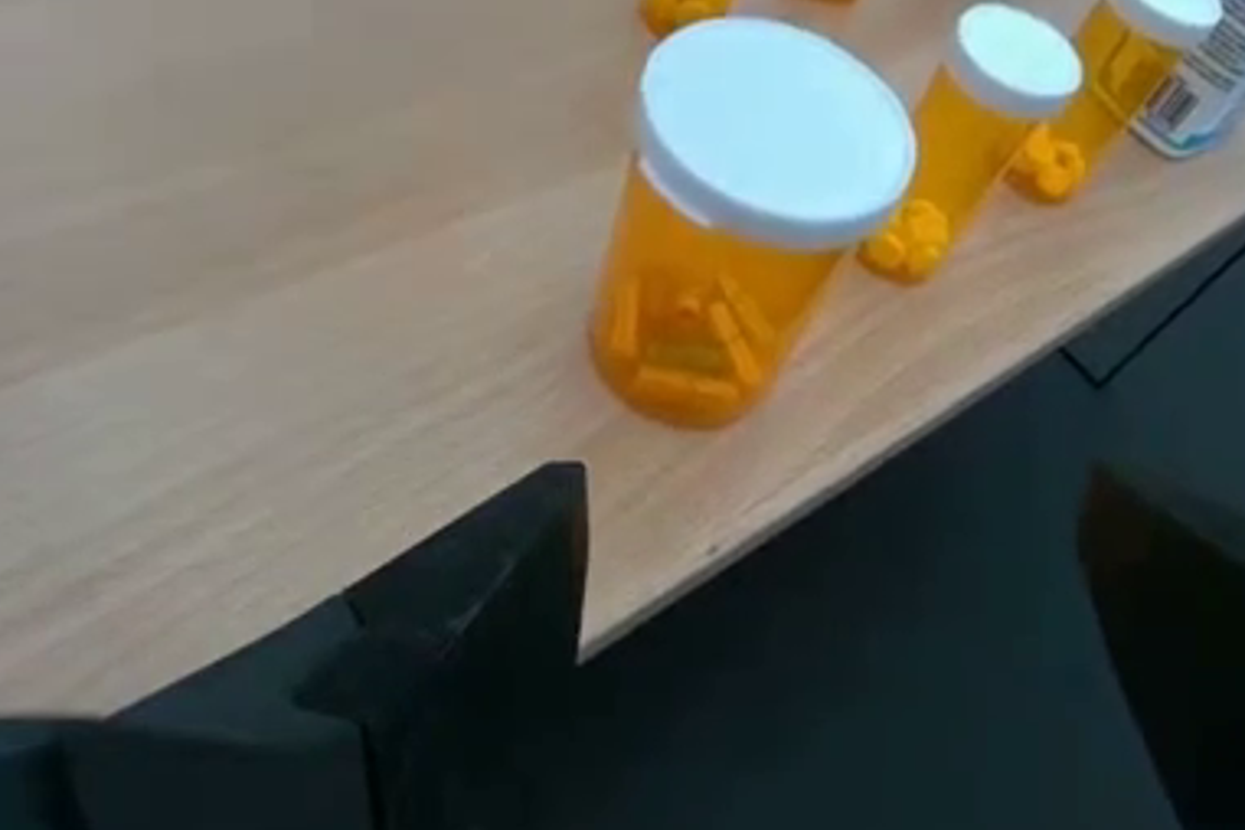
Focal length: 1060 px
[request] In this photo, which edge of the orange pill bottle at x=772, y=165 faces toward the white cap at x=1011, y=63: right or left?
[reply] right
[request] To slide the orange pill bottle at x=772, y=165 away from the white cap at x=1011, y=63, which way should I push it, left or right, from the camera's view?
[reply] left
